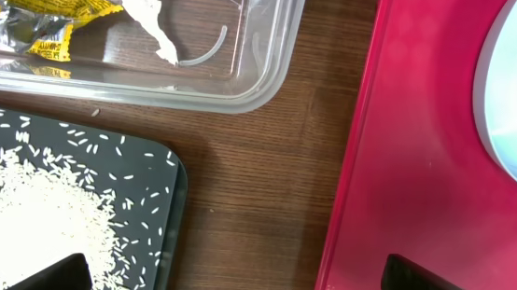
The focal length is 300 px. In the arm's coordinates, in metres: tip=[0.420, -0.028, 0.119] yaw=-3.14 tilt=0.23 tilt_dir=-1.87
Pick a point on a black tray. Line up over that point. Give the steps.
Black tray: pixel (158, 171)
Spot straight below the gripper: (224, 168)
Gap right in the picture: about -0.047 m
Gap up in the picture: about -0.001 m
Picture right, in the arm's axes = (cos(yaw), sin(yaw)) = (cos(-3.14), sin(-3.14)) = (-1.000, -0.002)
Picture up, in the arm's axes = (-sin(yaw), cos(yaw)) = (0.002, -1.000)
Move = gap right * picture right + gap up * picture up = -0.047 * (-1.000, -0.002) + (-0.001) * (0.002, -1.000) = (0.047, 0.001) m
Goal = tip + move = (0.420, -0.028) + (0.047, 0.001) = (0.467, -0.027) m
Distance to move = sqrt(0.047^2 + 0.001^2) = 0.047 m
Lined up before the move (within 0.02 m)? 0.047 >= 0.02, so no
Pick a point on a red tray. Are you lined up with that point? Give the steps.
Red tray: pixel (431, 207)
Spot straight below the gripper: (224, 168)
Gap right in the picture: about 0.166 m
Gap up in the picture: about -0.034 m
Picture right, in the arm's axes = (cos(yaw), sin(yaw)) = (cos(-3.14), sin(-3.14)) = (-1.000, -0.002)
Picture up, in the arm's axes = (-sin(yaw), cos(yaw)) = (0.002, -1.000)
Move = gap right * picture right + gap up * picture up = 0.166 * (-1.000, -0.002) + (-0.034) * (0.002, -1.000) = (-0.166, 0.034) m
Goal = tip + move = (0.420, -0.028) + (-0.166, 0.034) = (0.254, 0.006) m
Distance to move = sqrt((-0.166)^2 + 0.034^2) = 0.169 m
Lined up (within 0.02 m)? 0.169 >= 0.02, so no
